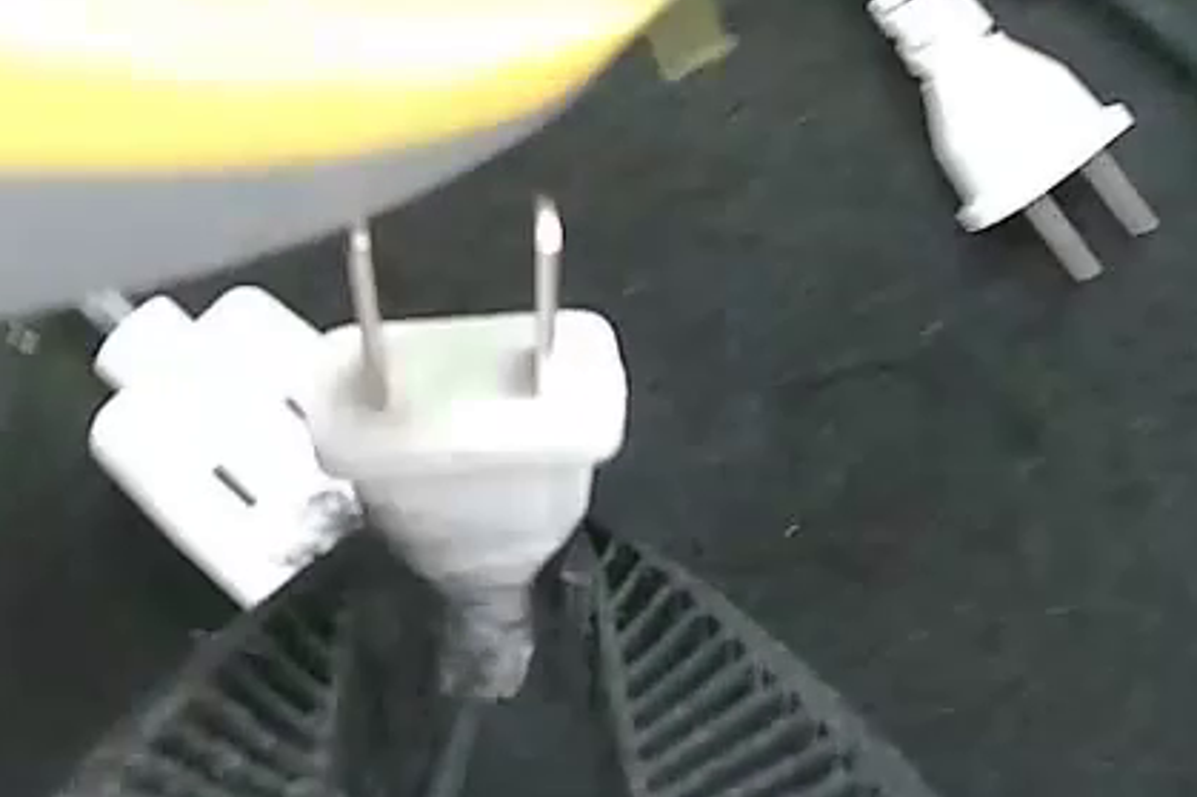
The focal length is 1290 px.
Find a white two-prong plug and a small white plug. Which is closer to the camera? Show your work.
White two-prong plug: pixel (469, 427), depth ≈ 10.8 cm
Small white plug: pixel (1018, 121), depth ≈ 18.8 cm
Depths: 10.8 < 18.8
Closer to the camera: white two-prong plug
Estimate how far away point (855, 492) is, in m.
0.186
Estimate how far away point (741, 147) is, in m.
0.191
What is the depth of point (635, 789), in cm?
9.1
